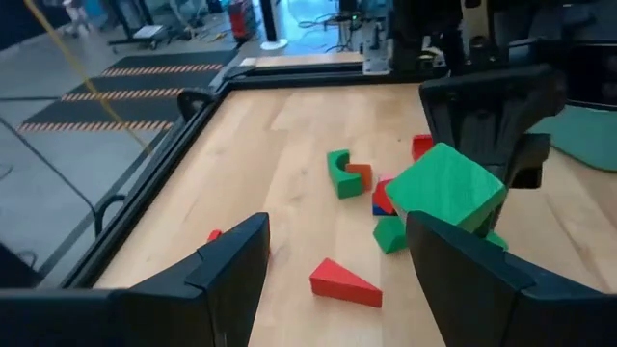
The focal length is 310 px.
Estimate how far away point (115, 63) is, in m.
3.560
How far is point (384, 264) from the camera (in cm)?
31.4
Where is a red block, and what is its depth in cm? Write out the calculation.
Pixel: (337, 283)
Edge pixels: (313, 270), (371, 306)
Size in pixels = sqrt((371 - 313)^2 + (306 - 270)^2) = 68 px
Actual size: about 6.0 cm
Depth = focal length * actual size / size in pixels = 310 * 6.0 / 68 = 27.4 cm
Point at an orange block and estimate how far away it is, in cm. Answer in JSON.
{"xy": [361, 169], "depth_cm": 38.0}
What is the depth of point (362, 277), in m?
0.306
